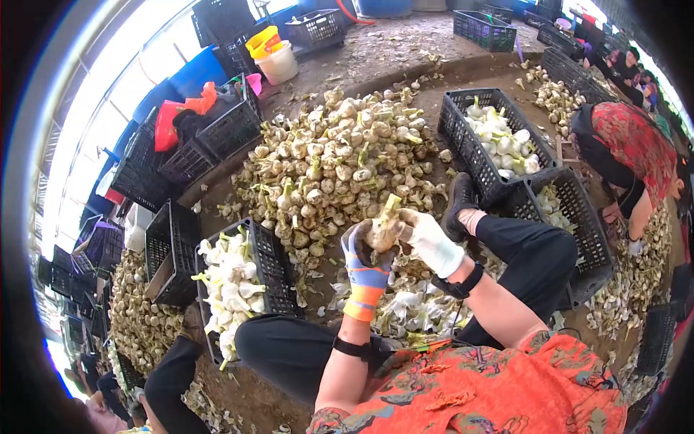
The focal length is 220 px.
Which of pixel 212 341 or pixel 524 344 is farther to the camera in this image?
pixel 212 341

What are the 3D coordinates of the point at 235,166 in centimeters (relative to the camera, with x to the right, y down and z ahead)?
(-65.4, -29.3, 92.8)

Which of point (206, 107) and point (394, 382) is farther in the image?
point (206, 107)

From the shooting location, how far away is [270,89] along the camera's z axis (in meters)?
1.084

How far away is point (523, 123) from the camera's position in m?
0.655

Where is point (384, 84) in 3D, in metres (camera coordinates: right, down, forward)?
(0.082, -0.728, 0.983)

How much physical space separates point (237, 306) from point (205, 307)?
19.8 centimetres

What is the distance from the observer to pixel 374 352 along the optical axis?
386 mm

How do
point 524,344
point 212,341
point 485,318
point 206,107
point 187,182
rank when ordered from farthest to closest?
point 187,182
point 206,107
point 212,341
point 485,318
point 524,344

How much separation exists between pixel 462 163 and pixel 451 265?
618mm

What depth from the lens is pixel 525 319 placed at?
0.278 meters

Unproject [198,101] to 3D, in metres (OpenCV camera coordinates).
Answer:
(-0.763, -0.558, 0.665)

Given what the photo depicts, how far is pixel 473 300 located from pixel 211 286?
2.373 ft

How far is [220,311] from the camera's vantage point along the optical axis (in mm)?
468

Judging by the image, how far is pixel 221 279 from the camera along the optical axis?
0.527 m

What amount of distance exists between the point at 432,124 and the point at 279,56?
0.922 meters

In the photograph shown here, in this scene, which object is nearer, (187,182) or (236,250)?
(236,250)

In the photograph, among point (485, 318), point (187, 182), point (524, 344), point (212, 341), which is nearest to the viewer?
point (524, 344)

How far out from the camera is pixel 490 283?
1.018ft

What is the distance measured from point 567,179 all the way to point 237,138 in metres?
1.407

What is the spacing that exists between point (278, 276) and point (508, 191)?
822mm

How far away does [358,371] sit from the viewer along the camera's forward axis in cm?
32.6

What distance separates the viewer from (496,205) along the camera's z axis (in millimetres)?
748
